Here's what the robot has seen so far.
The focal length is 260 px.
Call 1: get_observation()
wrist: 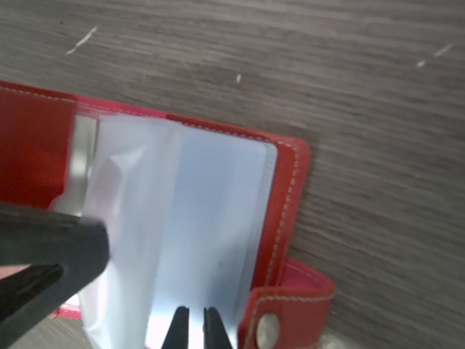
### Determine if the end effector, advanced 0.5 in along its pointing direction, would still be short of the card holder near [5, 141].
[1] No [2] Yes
2

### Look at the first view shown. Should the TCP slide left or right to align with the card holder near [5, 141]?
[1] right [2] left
2

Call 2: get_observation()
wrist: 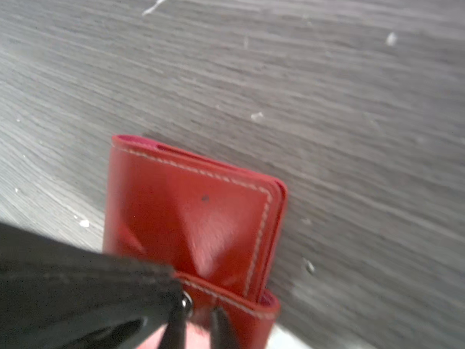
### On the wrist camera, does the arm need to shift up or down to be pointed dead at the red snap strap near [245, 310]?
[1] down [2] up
2

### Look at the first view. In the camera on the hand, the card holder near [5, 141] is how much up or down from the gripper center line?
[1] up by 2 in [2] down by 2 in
1

